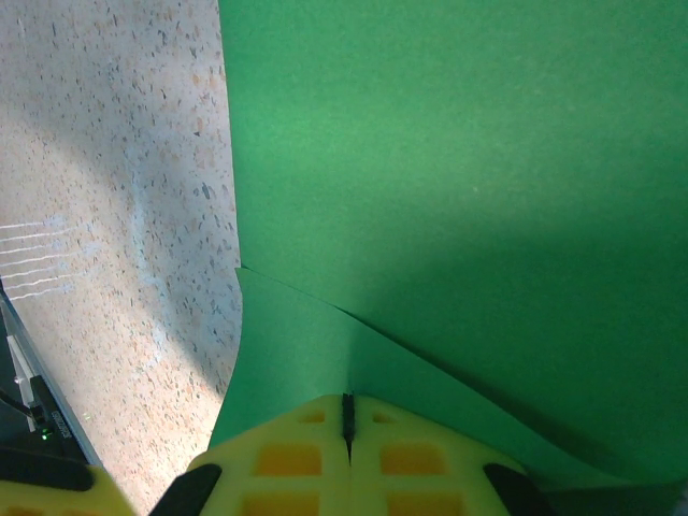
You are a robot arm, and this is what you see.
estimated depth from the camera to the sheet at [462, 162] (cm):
6
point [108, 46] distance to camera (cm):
15
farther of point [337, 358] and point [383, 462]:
point [337, 358]
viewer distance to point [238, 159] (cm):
11
